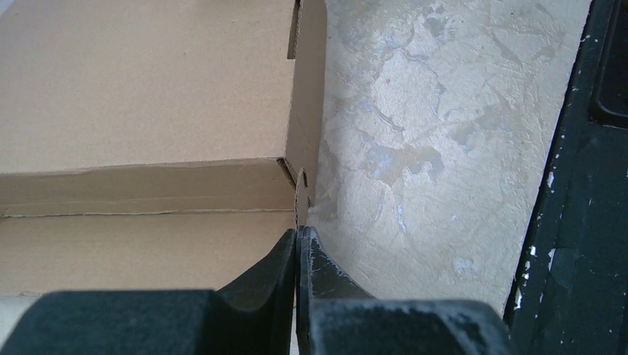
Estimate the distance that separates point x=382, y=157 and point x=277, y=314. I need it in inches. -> I'd say 6.0 inches.
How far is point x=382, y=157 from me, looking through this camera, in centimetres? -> About 20.3 centimetres.
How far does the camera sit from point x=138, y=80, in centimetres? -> Point x=138, y=80 sits about 18.5 centimetres away.
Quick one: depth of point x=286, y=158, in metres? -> I'd estimate 0.148 metres.
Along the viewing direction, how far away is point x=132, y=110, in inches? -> The camera is 6.9 inches from point x=132, y=110.
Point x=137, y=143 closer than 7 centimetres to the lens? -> No.
